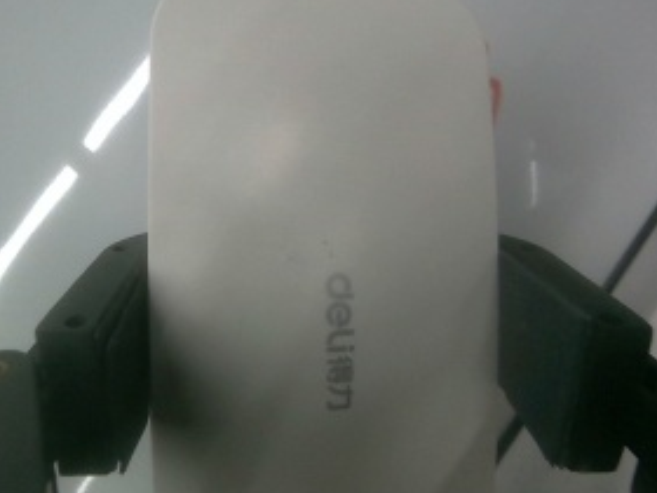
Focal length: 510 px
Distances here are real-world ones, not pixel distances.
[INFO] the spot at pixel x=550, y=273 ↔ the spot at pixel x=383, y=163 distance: 1.2 inches
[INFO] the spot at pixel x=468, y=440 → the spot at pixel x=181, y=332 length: 2.1 inches
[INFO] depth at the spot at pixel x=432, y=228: 3.5 inches
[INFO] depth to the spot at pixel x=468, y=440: 3.6 inches
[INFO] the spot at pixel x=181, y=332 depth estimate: 3.2 inches
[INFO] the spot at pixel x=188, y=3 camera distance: 3.2 inches
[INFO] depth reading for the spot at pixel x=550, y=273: 3.3 inches
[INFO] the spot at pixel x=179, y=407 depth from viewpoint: 3.2 inches
